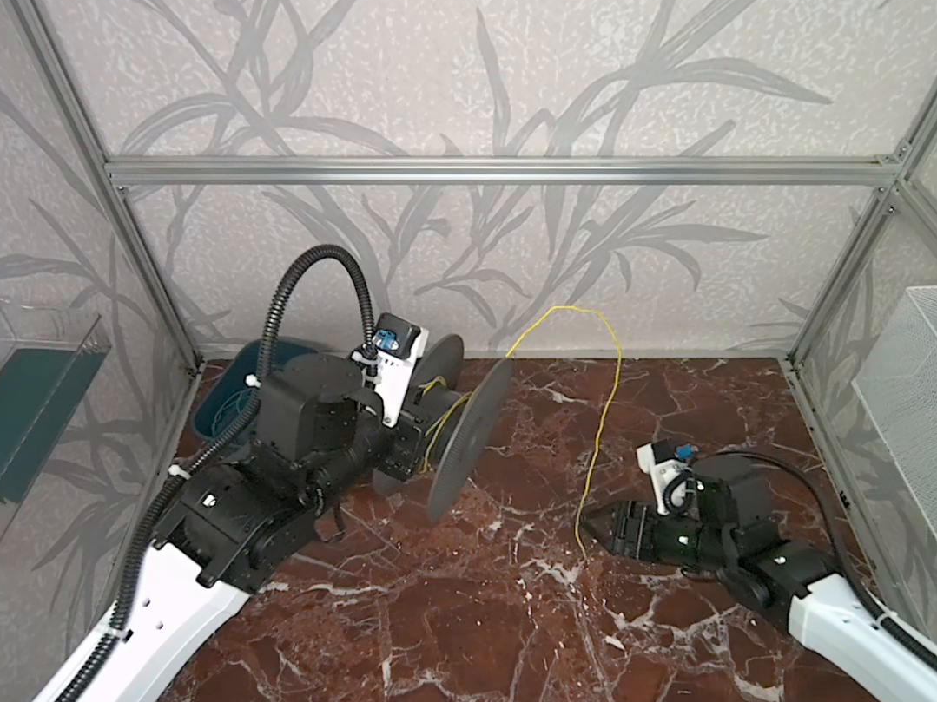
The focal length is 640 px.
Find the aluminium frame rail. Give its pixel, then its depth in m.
(123, 174), 0.959 m
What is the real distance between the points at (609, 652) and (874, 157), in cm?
83.5
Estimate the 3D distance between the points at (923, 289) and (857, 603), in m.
0.487
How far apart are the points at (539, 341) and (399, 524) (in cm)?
47.6
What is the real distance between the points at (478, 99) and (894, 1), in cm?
54.4
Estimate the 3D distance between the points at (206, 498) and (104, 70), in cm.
74.3
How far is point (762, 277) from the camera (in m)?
1.153
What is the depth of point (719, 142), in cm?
96.2
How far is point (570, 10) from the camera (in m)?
0.824
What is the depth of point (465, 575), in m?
0.951
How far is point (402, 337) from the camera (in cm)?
52.8
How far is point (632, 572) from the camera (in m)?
0.957
